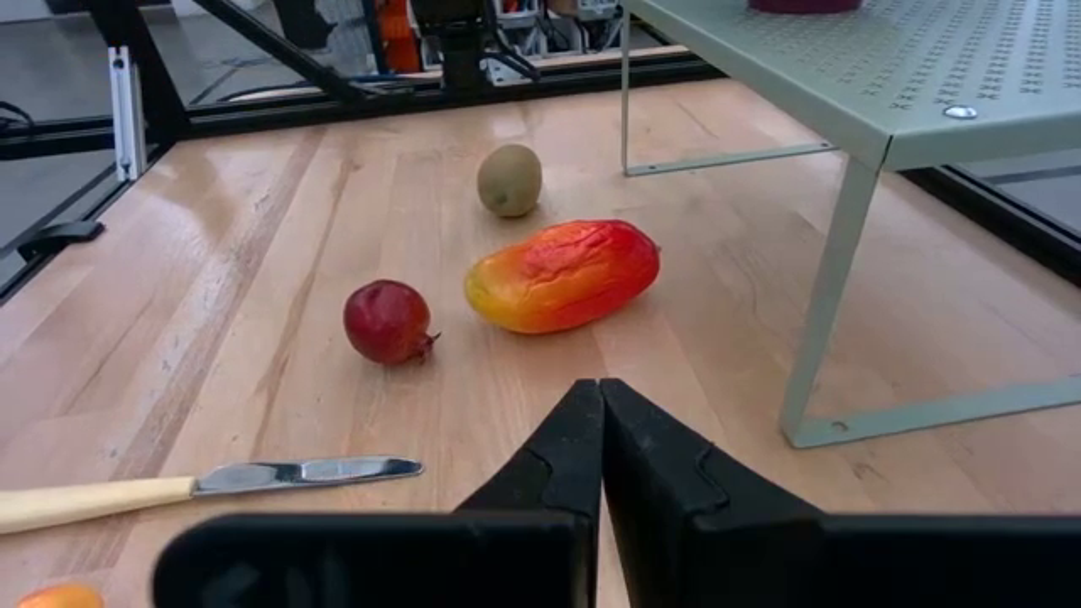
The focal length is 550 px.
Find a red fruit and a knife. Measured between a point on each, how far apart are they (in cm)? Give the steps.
Red fruit: at (389, 318), depth ~ 30.4 cm
Knife: at (43, 507), depth ~ 25.2 cm
Gap in the image plane ~ 17.2 cm
Depth gap = 30.4 - 25.2 = 5.2 cm
Distance = sqrt(gap in the image plane**2 + depth gap**2) = sqrt(17.2**2 + 5.2**2) = 18.0 cm
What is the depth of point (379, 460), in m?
0.270
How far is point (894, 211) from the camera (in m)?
0.428
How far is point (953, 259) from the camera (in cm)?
37.2
